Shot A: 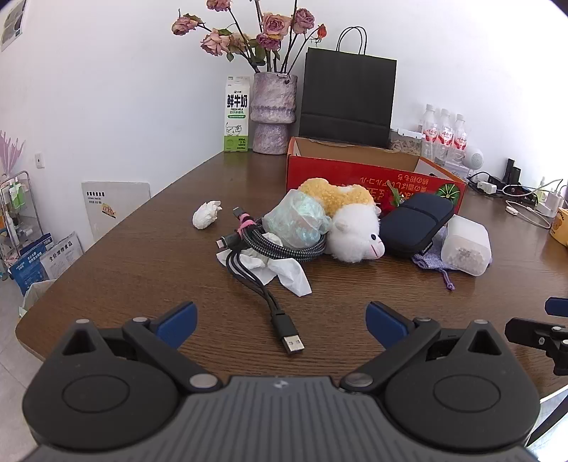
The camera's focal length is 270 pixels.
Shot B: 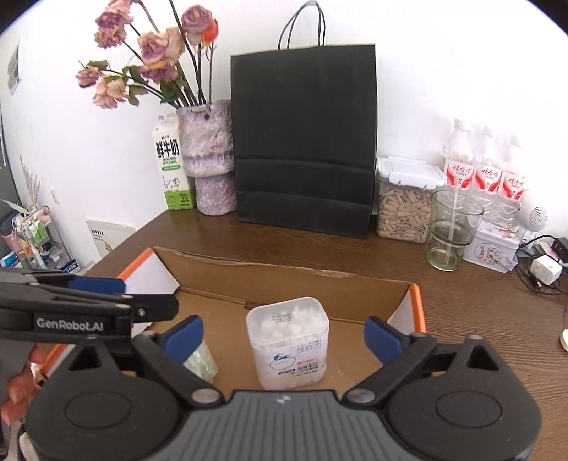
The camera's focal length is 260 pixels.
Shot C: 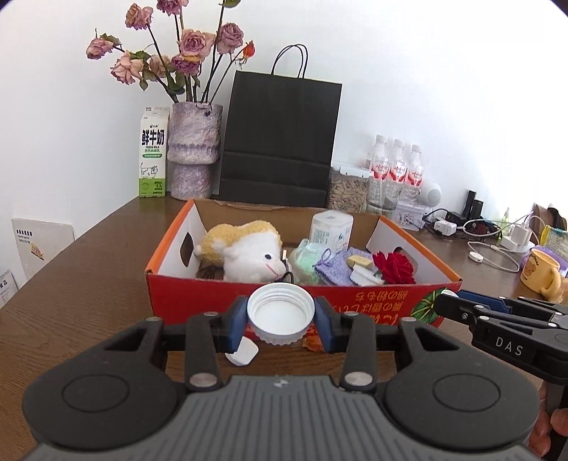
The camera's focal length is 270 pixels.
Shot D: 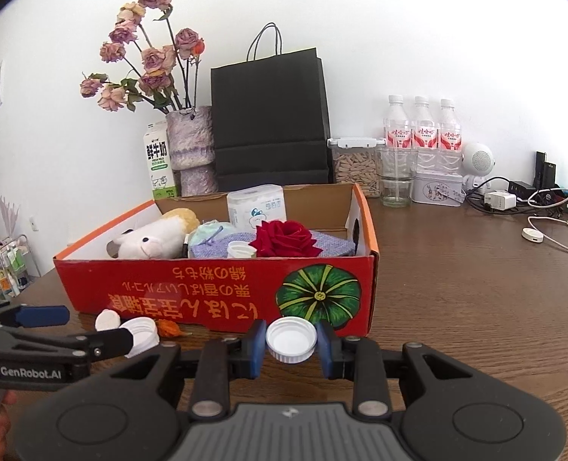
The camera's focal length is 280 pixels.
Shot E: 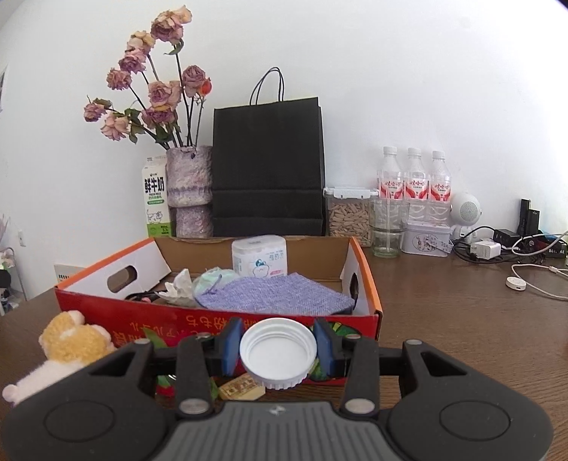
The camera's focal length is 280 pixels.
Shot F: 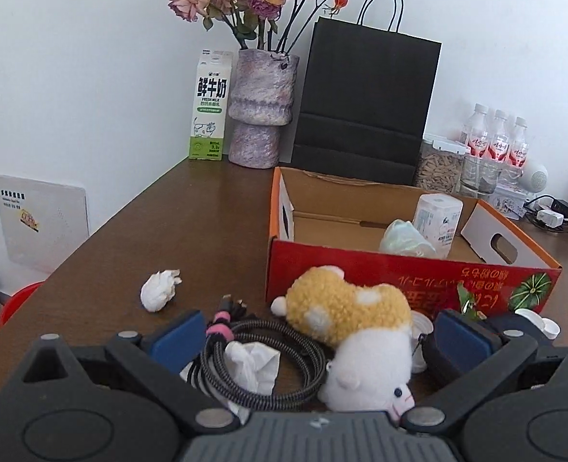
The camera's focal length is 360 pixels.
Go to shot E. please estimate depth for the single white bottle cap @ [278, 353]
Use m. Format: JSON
{"value_m": 0.115}
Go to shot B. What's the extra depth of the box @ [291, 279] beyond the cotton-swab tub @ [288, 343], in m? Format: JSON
{"value_m": 0.091}
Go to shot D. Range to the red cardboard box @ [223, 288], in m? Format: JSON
{"value_m": 0.197}
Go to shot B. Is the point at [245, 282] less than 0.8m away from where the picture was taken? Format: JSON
{"value": true}
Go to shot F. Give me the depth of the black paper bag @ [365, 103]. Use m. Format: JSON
{"value_m": 0.655}
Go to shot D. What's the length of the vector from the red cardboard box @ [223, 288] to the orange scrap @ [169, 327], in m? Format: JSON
{"value_m": 0.068}
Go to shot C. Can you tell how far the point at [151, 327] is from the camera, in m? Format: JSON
{"value_m": 0.085}
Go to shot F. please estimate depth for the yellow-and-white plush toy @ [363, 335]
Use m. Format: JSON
{"value_m": 0.240}
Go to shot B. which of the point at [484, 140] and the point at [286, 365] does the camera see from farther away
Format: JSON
{"value": "point at [484, 140]"}
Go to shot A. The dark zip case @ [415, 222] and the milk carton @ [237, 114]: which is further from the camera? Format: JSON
{"value": "milk carton"}
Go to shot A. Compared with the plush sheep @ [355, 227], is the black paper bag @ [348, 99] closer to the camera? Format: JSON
{"value": false}
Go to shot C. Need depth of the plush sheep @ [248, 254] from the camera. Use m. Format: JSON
{"value_m": 0.262}
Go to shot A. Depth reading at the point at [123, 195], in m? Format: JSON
{"value_m": 0.970}
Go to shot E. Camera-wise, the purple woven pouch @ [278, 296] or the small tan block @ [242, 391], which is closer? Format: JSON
{"value": "small tan block"}
